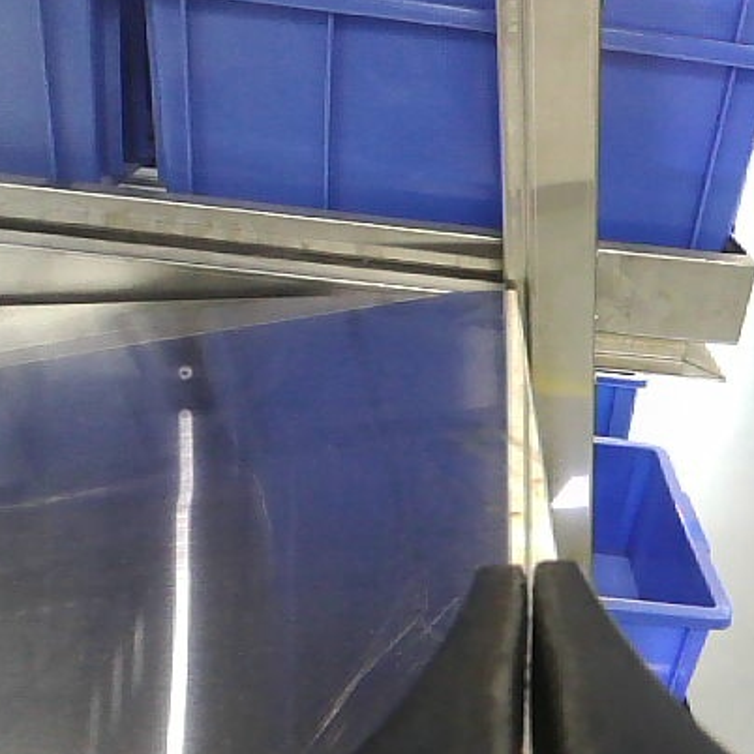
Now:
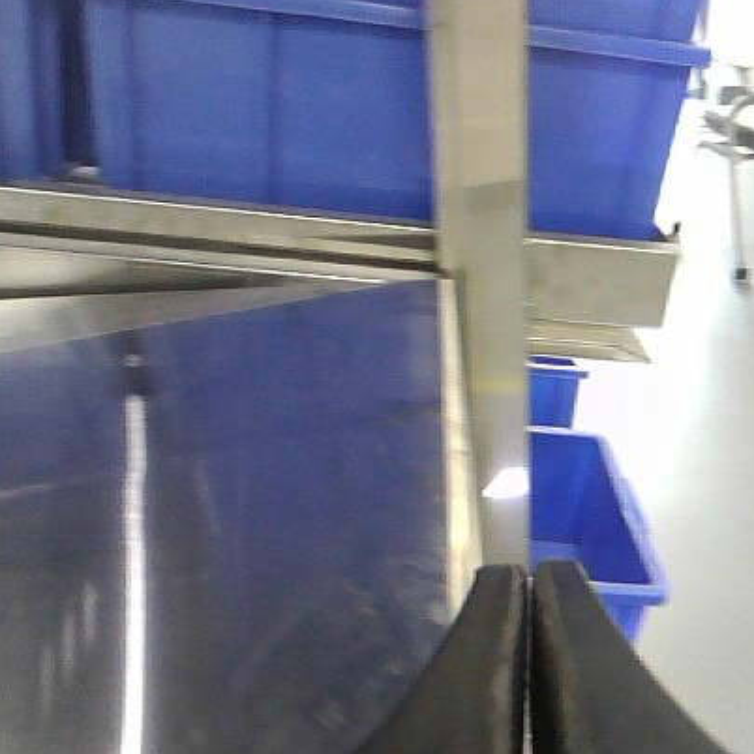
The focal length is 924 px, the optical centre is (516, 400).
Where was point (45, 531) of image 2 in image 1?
[104, 557]
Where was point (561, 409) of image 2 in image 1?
[617, 419]
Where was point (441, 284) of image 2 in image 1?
[508, 295]
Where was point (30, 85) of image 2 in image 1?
[92, 86]
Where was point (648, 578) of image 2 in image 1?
[709, 600]
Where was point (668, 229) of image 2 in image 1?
[741, 239]
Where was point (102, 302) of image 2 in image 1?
[161, 309]
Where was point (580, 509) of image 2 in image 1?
[632, 522]
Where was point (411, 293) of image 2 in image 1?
[477, 304]
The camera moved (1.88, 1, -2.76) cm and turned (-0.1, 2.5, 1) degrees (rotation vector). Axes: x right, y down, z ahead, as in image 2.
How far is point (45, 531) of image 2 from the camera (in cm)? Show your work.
Same point in image 1: (104, 557)
Lens distortion: small
Corrected for the turn = (104, 557) rotated by (0.1, -2.5, -1) degrees = (58, 566)
Shift in y = 566 - 531 = 35 px
Pixels from centre = 566 - 400 = 166 px
Depth = (focal length * move down - pixels from centre * move ahead) / shift = (924 * 1 - 166 * (-2.76)) / 35 = (924 - (-458.16)) / 35 = 1382.16 / 35 = 39.5 cm
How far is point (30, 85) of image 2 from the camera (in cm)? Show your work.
Same point in image 1: (92, 86)
Lens distortion: small
Corrected for the turn = (92, 86) rotated by (0.1, -2.5, -1) degrees = (36, 85)
Shift in x = 36 - 30 = 6 px, too small to triangulate
Depth: about 69.6 cm
